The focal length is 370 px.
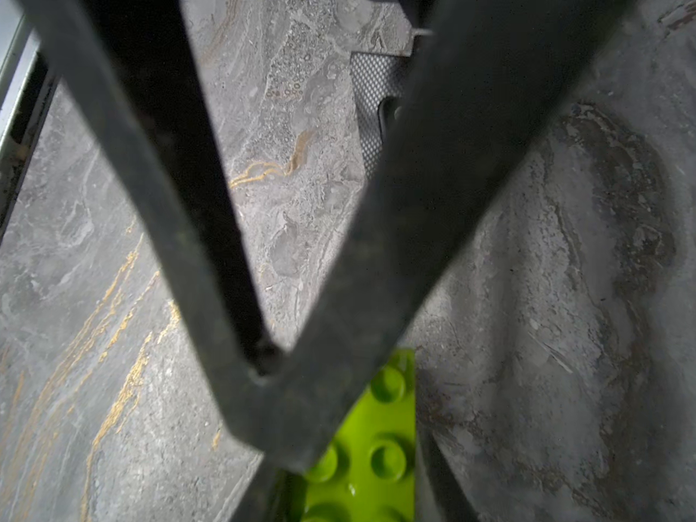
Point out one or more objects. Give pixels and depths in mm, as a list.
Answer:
- lime green brick (356,492): 88 mm

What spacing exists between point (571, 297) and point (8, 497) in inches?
12.68

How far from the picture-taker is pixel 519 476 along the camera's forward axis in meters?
0.20

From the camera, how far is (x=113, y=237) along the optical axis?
0.22 m

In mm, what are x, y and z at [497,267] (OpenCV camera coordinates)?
(88, 3, 213)

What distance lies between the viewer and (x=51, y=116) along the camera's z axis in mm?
236

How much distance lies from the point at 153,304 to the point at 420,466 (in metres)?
0.18

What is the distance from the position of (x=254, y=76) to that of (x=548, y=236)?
0.21m

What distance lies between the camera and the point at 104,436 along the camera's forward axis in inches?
7.97

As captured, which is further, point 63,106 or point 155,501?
point 63,106

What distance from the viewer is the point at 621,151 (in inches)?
8.79

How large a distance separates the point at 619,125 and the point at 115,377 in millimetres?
333

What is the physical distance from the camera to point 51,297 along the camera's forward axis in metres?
0.21

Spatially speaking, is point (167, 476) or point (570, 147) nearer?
point (167, 476)

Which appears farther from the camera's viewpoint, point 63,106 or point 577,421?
point 63,106

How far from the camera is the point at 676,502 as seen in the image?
194 mm

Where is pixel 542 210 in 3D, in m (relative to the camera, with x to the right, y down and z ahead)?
(0.118, -0.029, 0.218)

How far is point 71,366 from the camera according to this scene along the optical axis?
20.8 cm
